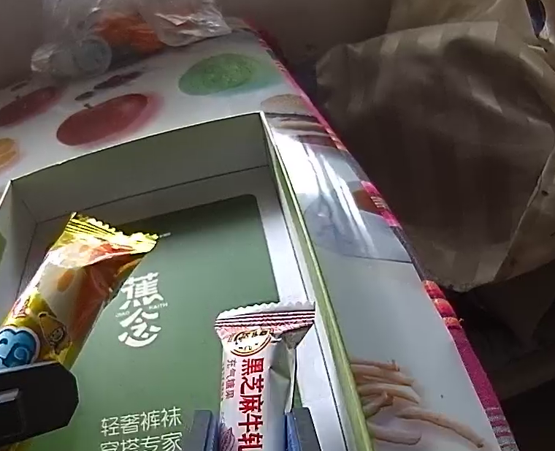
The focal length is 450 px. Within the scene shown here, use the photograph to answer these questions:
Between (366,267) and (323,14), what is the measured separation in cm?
51.5

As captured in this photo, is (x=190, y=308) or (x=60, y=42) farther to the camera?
(x=60, y=42)

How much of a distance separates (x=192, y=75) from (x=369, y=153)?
0.839 ft

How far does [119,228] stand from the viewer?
23.0 cm

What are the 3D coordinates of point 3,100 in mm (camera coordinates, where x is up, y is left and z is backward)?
(168, 328, -465)

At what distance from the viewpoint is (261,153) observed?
24.7 centimetres

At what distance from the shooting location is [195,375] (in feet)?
0.523

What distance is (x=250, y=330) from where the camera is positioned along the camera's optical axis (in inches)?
5.21

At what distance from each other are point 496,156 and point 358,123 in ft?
0.584

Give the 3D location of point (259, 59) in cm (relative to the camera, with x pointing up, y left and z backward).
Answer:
(15.3, 1.4, -39.5)

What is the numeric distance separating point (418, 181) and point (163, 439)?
445 mm

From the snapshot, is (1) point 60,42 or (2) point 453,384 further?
(1) point 60,42

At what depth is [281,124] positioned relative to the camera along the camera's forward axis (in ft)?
0.964

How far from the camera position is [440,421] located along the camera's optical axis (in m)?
0.137

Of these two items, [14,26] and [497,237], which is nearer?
[497,237]

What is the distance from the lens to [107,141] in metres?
0.319

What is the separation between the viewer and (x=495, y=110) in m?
0.449

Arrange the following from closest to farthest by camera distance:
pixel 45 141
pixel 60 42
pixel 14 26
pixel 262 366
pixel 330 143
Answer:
pixel 262 366
pixel 330 143
pixel 45 141
pixel 60 42
pixel 14 26

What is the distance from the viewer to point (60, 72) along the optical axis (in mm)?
447

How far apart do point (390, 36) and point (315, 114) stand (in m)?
0.311

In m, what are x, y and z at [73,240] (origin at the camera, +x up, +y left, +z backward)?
(-0.003, 0.065, -0.135)

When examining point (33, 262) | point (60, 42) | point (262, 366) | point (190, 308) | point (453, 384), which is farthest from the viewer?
point (60, 42)

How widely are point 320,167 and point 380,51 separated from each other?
0.356 meters
